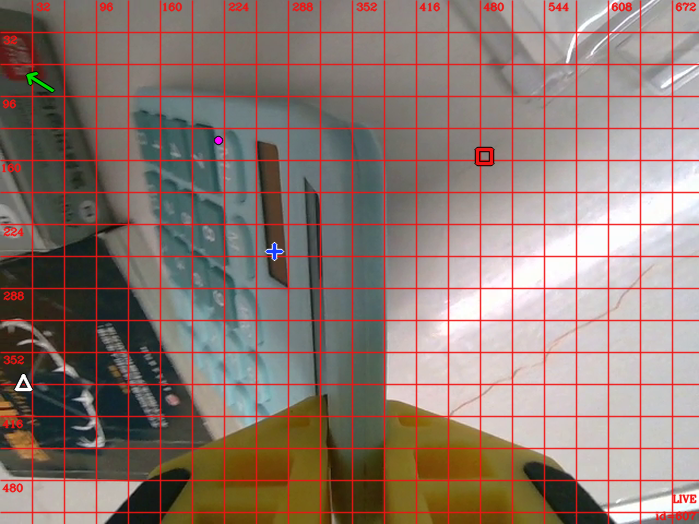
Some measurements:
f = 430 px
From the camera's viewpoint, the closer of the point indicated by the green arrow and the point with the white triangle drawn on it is the point indicated by the green arrow.
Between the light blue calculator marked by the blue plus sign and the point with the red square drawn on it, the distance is 75 mm.
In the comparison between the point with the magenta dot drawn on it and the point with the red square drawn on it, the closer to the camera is the point with the magenta dot drawn on it.
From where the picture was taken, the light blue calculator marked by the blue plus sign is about 97 mm away.
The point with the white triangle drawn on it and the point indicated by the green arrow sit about 176 mm from each other.
